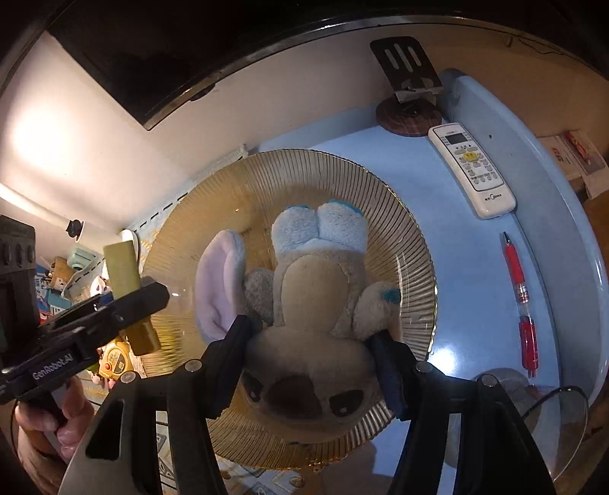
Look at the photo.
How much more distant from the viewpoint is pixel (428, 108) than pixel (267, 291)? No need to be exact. about 0.13 meters
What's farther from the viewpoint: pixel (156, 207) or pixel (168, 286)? pixel (156, 207)
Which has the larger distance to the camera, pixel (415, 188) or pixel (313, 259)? pixel (415, 188)
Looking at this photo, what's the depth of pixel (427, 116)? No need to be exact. about 0.24 meters
